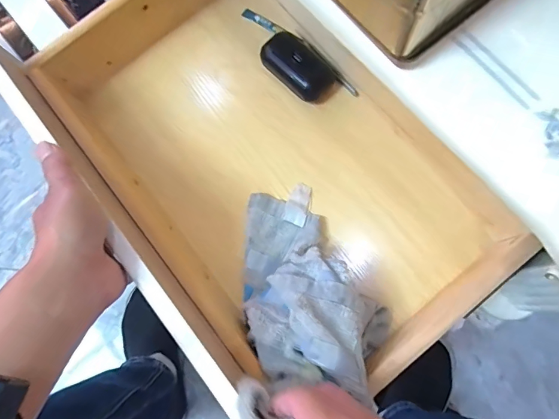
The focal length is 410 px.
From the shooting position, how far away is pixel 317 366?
32.8 cm

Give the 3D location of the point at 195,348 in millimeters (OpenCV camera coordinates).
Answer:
(-64, 105, 312)

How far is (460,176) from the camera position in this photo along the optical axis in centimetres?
42.4

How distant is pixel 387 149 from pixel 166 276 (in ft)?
0.879

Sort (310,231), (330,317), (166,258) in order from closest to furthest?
(330,317) → (166,258) → (310,231)

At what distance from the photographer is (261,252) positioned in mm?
439

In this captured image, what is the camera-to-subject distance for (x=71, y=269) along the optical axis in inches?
10.98

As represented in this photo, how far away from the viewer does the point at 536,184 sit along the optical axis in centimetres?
28.2

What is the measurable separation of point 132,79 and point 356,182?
30.0 centimetres

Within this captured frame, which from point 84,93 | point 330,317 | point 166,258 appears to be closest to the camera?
point 330,317

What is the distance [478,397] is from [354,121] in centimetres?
53.5

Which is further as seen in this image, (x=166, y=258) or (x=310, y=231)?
(x=310, y=231)

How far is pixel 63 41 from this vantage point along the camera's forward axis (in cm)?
43.4

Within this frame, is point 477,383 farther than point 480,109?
Yes

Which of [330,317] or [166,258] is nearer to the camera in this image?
[330,317]

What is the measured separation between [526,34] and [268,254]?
0.298 m

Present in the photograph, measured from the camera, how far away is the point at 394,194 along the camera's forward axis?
0.448m

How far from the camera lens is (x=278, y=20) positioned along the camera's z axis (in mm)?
498

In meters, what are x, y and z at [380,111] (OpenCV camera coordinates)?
(0.115, -0.111, 0.464)

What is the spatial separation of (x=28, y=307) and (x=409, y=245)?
1.144 ft

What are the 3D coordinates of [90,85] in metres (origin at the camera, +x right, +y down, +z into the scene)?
(-0.222, -0.147, 0.492)

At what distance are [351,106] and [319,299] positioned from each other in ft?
0.768

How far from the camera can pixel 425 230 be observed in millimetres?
438
